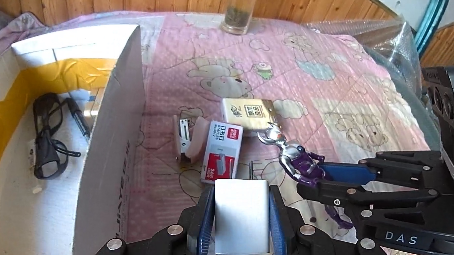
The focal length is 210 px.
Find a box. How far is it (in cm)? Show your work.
Position in the image: (224, 142)
Endpoints: (205, 151), (238, 156)
Size in the image = √((238 − 205)² + (156 − 151)²) = 33 px
Actual size ≈ 3.7 cm
Depth = focal length × actual size ÷ size in the image = 210 × 3.7 ÷ 33 = 23.5 cm
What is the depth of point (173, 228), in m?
0.08
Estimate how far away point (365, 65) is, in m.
0.55
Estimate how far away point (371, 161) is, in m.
0.16
